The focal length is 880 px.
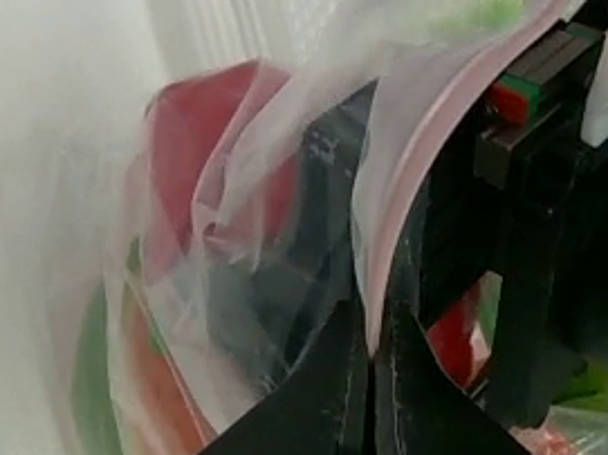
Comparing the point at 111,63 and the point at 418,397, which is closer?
the point at 418,397

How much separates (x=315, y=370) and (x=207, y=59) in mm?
350

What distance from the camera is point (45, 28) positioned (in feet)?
1.300

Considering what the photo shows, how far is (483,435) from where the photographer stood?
0.088 m

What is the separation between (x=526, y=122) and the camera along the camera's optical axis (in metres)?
0.148

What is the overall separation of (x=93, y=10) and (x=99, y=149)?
0.070 meters

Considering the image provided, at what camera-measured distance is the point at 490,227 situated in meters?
0.160

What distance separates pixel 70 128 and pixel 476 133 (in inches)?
10.77

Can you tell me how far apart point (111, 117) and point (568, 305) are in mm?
277

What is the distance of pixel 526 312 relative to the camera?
16.9 cm

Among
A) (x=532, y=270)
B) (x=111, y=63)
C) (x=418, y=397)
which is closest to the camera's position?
(x=418, y=397)

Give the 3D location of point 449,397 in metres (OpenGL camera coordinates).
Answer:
(0.017, -0.019, -0.099)

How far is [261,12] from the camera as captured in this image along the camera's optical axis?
1.544 ft

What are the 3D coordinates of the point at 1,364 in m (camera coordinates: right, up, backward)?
(-0.116, -0.053, -0.346)

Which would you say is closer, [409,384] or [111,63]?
[409,384]

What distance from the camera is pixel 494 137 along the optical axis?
148mm

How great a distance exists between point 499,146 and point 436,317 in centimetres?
3.6

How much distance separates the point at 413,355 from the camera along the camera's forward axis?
115 mm

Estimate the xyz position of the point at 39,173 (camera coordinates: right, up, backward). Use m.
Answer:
(-0.111, 0.023, -0.376)

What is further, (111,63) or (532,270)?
(111,63)

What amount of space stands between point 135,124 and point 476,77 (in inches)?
11.56

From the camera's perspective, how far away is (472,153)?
153mm

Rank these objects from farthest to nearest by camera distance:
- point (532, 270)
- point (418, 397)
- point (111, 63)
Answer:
1. point (111, 63)
2. point (532, 270)
3. point (418, 397)
